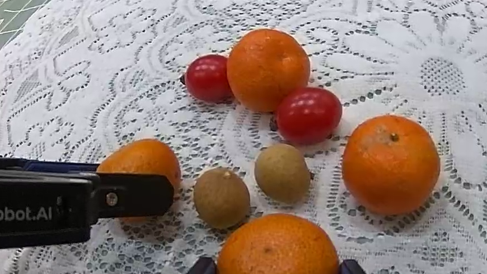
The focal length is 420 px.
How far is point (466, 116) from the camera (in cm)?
21.7
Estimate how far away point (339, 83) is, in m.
0.250
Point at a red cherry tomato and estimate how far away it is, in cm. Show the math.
Pixel: (308, 117)
Edges: (276, 121), (342, 110)
Size in the image = √((342 - 276)² + (121 - 110)²) = 67 px
True size ≈ 3.4 cm
Distance = focal length × true size / size in the image = 420 × 3.4 / 67 = 21.3 cm
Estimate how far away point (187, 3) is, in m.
0.351
